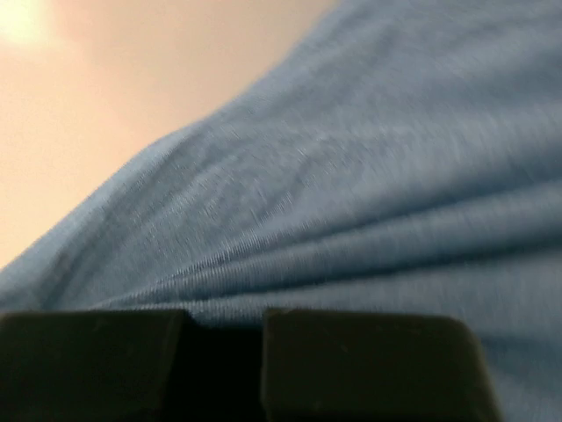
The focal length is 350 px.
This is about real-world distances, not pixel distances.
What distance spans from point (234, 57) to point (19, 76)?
0.585 feet

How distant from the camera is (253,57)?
0.315 meters

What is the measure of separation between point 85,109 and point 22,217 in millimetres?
119

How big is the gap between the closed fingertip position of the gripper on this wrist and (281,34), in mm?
245

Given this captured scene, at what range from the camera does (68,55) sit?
284mm

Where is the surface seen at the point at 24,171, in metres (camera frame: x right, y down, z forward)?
(-0.235, -0.039, 0.312)

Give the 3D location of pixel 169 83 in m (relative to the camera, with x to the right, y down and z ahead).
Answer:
(-0.101, -0.119, 0.311)

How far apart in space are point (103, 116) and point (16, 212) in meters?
0.123

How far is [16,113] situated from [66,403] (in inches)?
13.75

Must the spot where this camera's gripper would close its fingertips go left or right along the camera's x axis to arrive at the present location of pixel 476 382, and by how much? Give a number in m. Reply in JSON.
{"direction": "right", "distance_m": 0.023}

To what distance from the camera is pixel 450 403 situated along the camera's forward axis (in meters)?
0.029

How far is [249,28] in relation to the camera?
1.018ft

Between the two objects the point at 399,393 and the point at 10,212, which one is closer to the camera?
the point at 399,393

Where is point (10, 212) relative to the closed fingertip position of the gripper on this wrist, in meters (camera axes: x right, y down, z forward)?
(-0.246, -0.019, 0.169)

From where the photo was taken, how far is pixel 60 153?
31.3 cm

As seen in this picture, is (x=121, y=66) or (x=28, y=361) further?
(x=121, y=66)

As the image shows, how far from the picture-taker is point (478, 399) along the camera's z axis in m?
0.029

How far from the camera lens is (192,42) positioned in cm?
30.4

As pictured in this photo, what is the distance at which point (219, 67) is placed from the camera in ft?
1.033

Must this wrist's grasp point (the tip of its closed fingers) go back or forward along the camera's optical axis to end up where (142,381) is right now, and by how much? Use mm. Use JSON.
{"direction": "back", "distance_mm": 118}

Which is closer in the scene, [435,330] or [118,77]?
[435,330]

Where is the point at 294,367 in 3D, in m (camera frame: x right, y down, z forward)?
(0.001, 0.014, 0.031)

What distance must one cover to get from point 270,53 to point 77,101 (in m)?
0.177

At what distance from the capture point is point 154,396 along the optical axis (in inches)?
1.34

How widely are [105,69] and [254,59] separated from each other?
130mm
